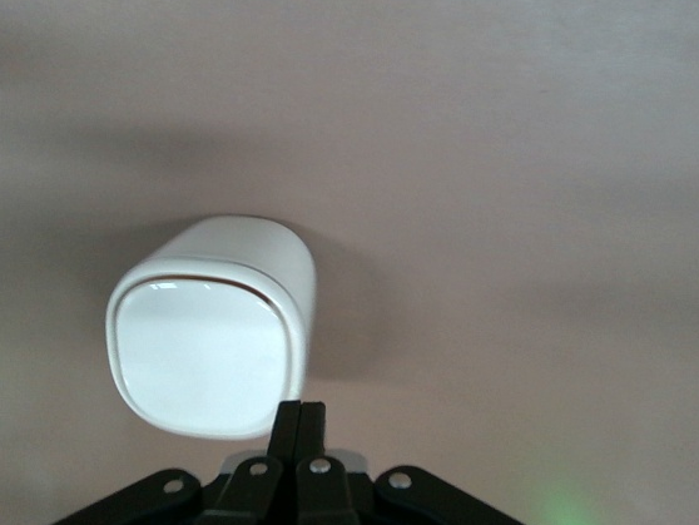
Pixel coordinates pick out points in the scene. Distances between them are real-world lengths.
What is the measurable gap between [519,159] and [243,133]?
225mm

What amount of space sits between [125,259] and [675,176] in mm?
474

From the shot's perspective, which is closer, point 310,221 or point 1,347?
point 310,221

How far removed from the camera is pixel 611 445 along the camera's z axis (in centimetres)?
48.8

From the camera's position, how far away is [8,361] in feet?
1.589

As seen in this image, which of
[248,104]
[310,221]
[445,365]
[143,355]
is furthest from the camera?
[445,365]

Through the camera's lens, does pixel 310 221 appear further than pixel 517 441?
No

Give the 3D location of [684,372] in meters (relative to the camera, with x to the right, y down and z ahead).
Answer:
(0.310, 0.102, 0.454)

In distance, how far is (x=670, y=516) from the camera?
0.517 metres

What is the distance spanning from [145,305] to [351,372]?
225mm

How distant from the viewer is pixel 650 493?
507 mm

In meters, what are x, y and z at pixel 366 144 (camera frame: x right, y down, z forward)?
(0.014, -0.096, 0.390)

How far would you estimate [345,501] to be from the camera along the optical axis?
95 mm

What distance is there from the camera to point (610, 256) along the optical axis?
1.367ft

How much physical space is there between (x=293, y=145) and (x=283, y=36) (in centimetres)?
8.3

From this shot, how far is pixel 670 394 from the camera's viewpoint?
1.521 ft

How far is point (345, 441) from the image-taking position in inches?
19.79

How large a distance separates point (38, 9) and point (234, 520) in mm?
431

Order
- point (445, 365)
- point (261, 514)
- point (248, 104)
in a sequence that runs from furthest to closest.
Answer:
point (445, 365) → point (248, 104) → point (261, 514)

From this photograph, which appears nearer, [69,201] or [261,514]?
[261,514]

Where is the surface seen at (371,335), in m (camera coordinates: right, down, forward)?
(0.020, 0.068, 0.455)

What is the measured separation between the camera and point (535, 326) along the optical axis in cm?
44.4

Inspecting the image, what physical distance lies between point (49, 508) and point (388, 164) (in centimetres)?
55.9
